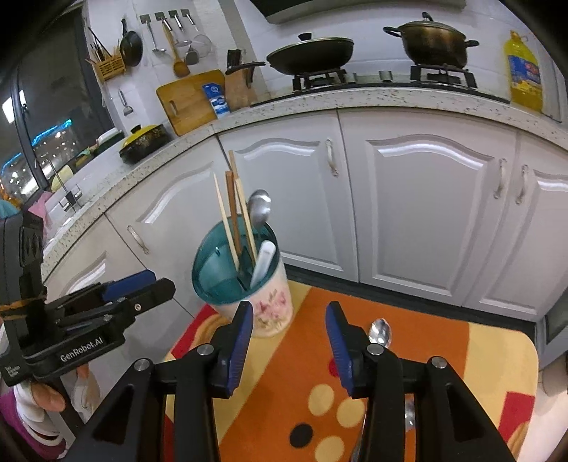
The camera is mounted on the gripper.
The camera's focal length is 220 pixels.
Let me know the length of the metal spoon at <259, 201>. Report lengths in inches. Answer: around 2.1in
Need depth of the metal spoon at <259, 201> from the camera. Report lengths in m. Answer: Maybe 0.273m.
